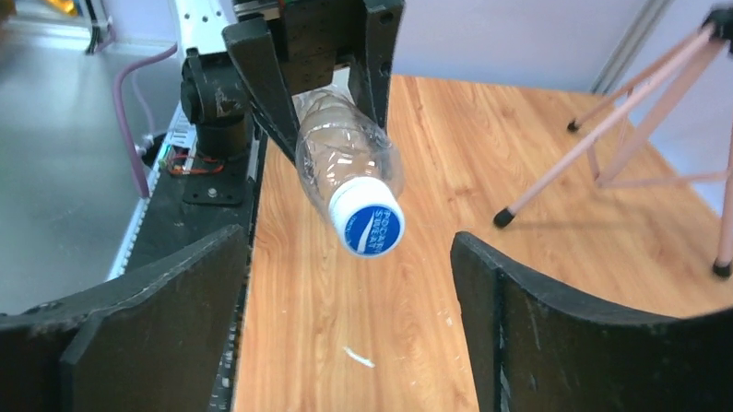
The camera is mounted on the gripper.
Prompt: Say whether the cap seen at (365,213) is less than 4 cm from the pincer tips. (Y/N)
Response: Y

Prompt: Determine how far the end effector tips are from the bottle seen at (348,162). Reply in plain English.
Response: 5.8 cm, roughly.

